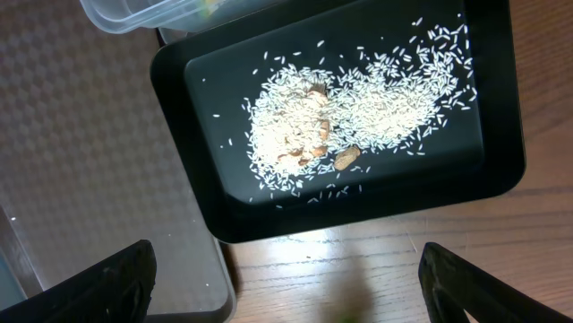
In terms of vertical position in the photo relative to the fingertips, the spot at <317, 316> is further down.
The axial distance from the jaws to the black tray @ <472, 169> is 16.2 centimeters.
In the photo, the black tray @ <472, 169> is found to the right of the gripper.
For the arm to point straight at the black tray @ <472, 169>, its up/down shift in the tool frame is 4.4 centimeters down.
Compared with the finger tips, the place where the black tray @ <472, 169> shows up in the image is higher.
